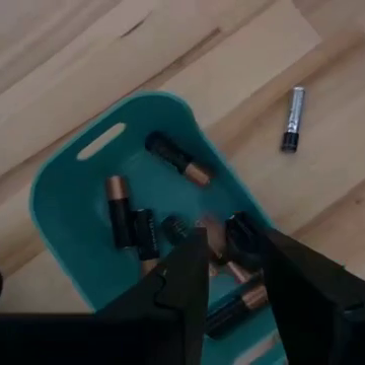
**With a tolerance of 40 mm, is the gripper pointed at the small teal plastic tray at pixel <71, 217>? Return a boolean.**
false

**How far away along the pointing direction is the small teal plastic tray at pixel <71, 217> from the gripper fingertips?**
8.3 cm

